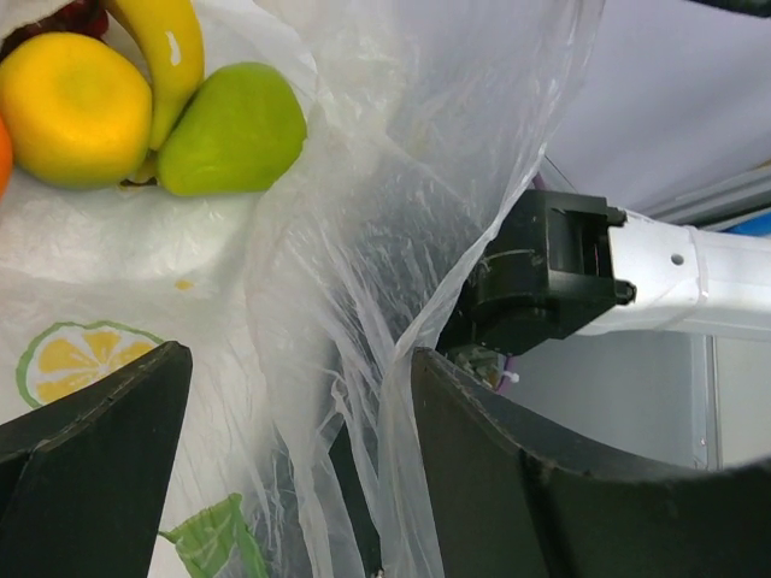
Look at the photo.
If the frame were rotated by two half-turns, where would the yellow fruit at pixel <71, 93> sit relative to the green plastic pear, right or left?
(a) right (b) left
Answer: b
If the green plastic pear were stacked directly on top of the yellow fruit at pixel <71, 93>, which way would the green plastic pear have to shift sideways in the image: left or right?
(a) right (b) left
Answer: b
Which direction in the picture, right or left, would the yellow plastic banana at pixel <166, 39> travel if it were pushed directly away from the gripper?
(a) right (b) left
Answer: b
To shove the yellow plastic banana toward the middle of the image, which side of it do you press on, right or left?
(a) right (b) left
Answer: b
